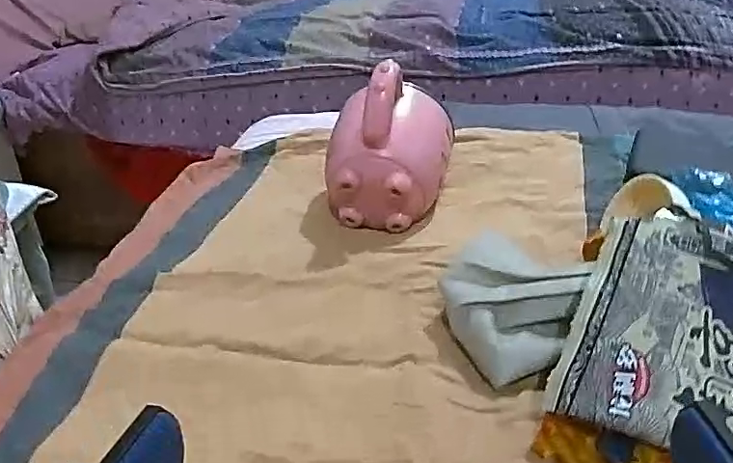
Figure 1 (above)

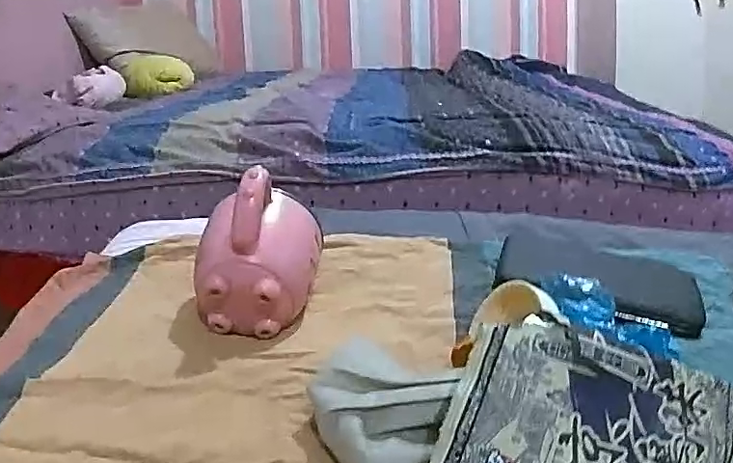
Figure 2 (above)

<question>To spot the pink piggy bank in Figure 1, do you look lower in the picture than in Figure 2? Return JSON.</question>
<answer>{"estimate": "no"}</answer>
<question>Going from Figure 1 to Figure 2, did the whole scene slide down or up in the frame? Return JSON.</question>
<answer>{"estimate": "down"}</answer>
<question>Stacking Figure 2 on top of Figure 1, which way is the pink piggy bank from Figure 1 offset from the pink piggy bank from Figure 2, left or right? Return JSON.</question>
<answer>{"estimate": "right"}</answer>
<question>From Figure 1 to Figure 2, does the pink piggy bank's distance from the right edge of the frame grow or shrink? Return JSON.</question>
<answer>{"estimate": "grow"}</answer>
